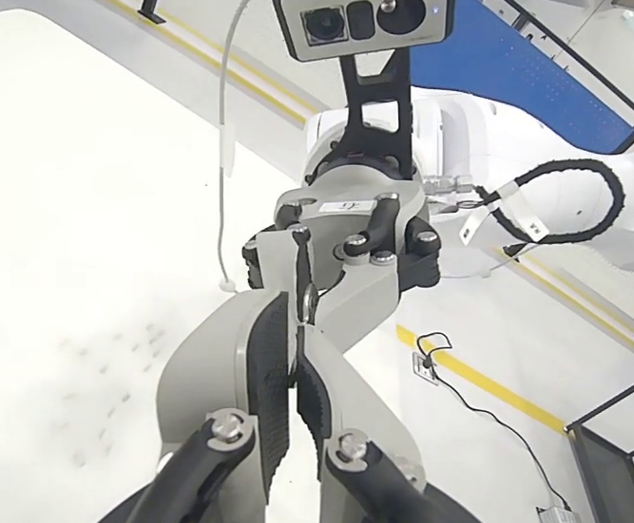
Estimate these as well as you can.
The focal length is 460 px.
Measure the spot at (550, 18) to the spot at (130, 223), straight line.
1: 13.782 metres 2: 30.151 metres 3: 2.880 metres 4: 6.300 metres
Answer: 4
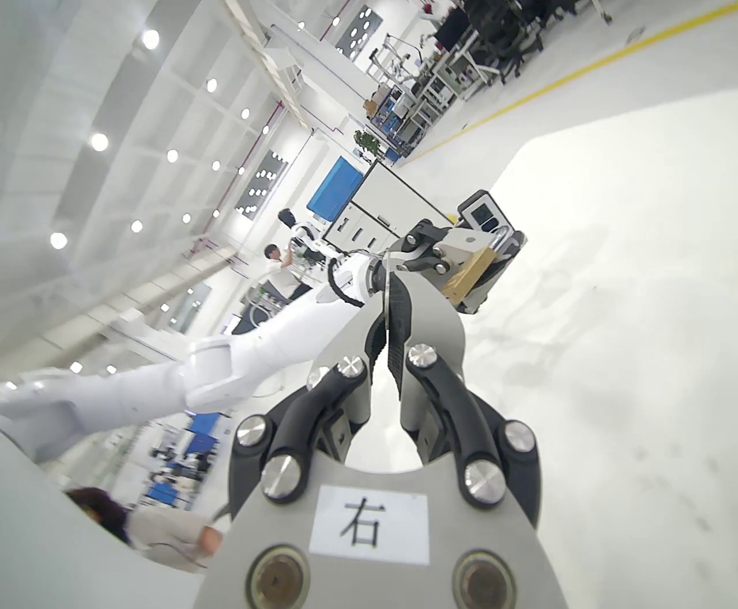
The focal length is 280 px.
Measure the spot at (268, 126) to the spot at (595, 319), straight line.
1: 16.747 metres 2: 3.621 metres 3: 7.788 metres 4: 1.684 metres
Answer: 3
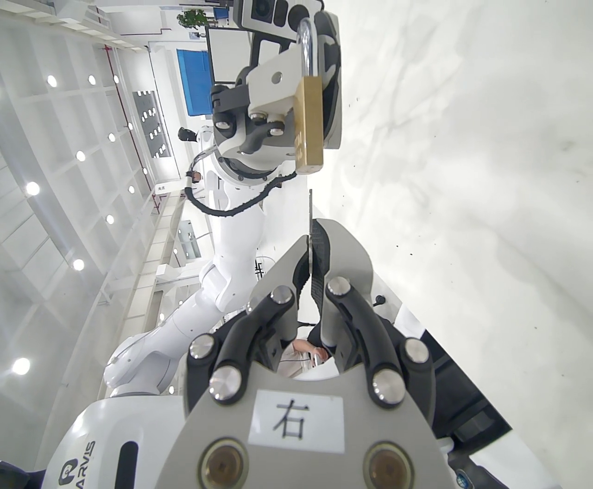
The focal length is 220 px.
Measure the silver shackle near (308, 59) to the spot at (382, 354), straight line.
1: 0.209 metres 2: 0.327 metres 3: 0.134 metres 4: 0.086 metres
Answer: 3
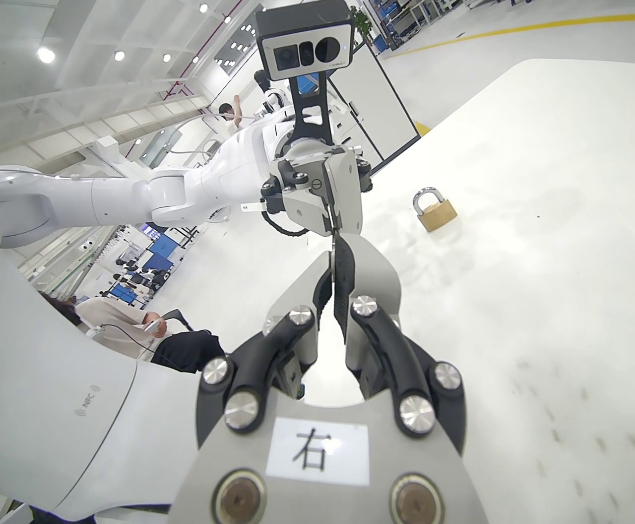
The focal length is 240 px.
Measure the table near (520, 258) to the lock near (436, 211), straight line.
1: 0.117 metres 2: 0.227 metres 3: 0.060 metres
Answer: 1
